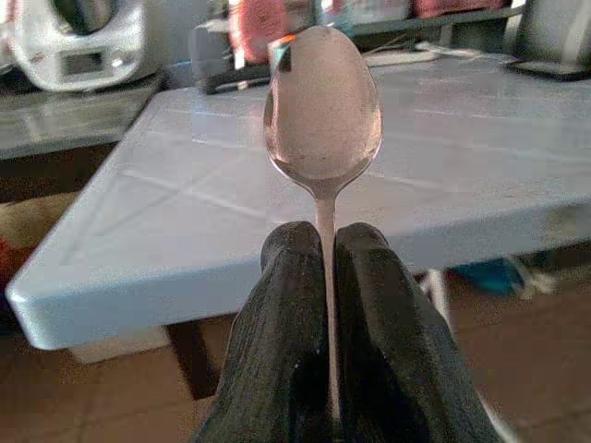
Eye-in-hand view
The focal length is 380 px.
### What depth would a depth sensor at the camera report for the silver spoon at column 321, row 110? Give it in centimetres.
12 centimeters

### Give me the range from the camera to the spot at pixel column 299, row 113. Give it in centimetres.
12 centimeters

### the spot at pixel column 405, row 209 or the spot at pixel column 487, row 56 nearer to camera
the spot at pixel column 405, row 209

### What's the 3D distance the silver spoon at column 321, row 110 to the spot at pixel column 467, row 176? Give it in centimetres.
24 centimeters

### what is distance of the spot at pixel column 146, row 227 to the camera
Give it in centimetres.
29 centimeters

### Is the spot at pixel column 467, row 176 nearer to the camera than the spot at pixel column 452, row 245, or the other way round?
the spot at pixel column 452, row 245

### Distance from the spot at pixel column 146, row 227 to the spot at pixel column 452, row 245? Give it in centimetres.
23 centimeters

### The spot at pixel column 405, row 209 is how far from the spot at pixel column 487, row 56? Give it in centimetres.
75 centimeters

